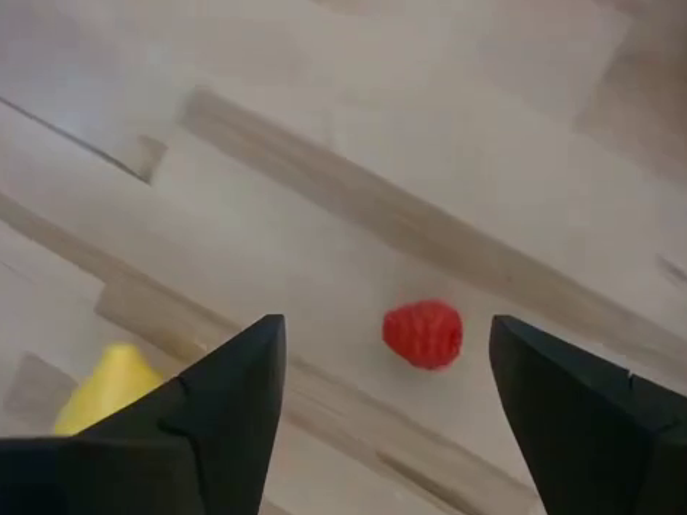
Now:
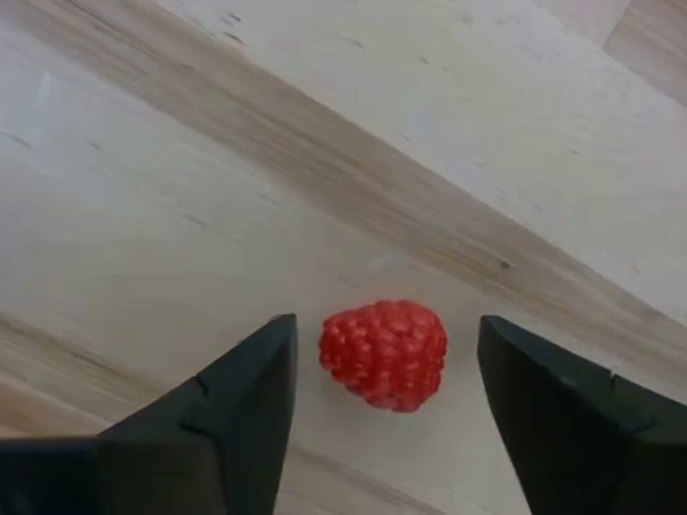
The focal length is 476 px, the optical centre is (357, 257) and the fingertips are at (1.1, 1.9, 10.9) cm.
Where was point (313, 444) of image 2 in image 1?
[376, 393]
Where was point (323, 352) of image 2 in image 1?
[384, 332]
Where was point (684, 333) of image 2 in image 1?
[657, 330]
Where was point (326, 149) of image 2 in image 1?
[386, 206]
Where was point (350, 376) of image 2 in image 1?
[399, 346]
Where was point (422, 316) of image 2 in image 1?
[445, 310]
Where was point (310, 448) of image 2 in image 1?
[374, 396]
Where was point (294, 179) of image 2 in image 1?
[366, 226]
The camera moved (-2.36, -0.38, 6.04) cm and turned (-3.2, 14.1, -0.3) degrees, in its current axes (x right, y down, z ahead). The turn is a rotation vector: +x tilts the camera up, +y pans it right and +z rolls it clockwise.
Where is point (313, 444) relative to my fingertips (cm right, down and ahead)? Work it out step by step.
Same point in image 1: (376, 393)
Lens distortion: small
Corrected for the turn = (376, 393) rotated by (3.2, -14.1, 0.3) degrees = (257, 367)
Parallax in y = 367 - 444 = -77 px
Pixels from centre = 367 - 257 = 110 px
Depth = (focal length · move down - pixels from centre · move ahead) / parallax = (476 · (-0.38) - 110 · 6.04) / (-77) = (-180.88 - 664.4) / (-77) = -845.28 / (-77) = 11.0 cm
Right of the camera = (x - centre x) · depth / focal length = (313 - 357) · 11.0 / 476 = -1.0 cm
Down from the camera = (y - centre y) · depth / focal length = (444 - 257) · 11.0 / 476 = 4.3 cm
From the fingertips = (right, down, depth) - fingertips = (-1.0, 4.3, 11.0) - (1.1, 1.9, 10.9) = (-2.1, 2.4, 0.1) cm
Between the fingers? no
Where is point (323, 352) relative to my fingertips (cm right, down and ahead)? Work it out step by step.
Same point in image 1: (384, 332)
Lens distortion: small
Corrected for the turn = (384, 332) rotated by (3.2, -14.1, 0.3) degrees = (266, 306)
Parallax in x = 266 - 323 = -57 px
Pixels from centre = 266 - 357 = -91 px
Depth = (focal length · move right - pixels from centre · move ahead) / parallax = (476 · (-2.36) - (-91) · 6.04) / (-57) = (-1123.36 - (-549.64)) / (-57) = -573.72 / (-57) = 10.1 cm
Right of the camera = (x - centre x) · depth / focal length = (323 - 357) · 10.1 / 476 = -0.7 cm
Down from the camera = (y - centre y) · depth / focal length = (352 - 257) · 10.1 / 476 = 2.0 cm
From the fingertips = (right, down, depth) - fingertips = (-0.7, 2.0, 10.1) - (1.1, 1.9, 10.9) = (-1.8, 0.1, -0.8) cm
Between the fingers? yes
